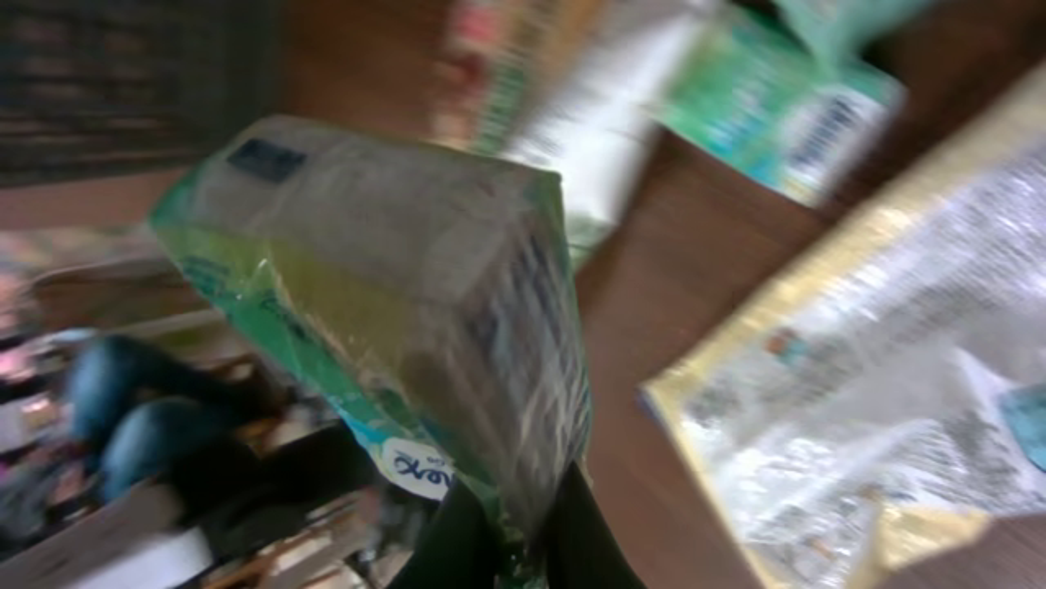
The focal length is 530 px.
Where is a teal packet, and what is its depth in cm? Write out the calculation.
Pixel: (786, 116)
Edge pixels: (693, 50), (864, 153)
Span in pixels = √((864 − 693)² + (153 − 50)²) = 200 px
True span ≈ 8.1 cm
Depth = focal length × true span / span in pixels = 530 × 8.1 / 200 = 21.5 cm
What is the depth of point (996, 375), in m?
0.160
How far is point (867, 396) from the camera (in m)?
0.184
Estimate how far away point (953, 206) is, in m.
0.174
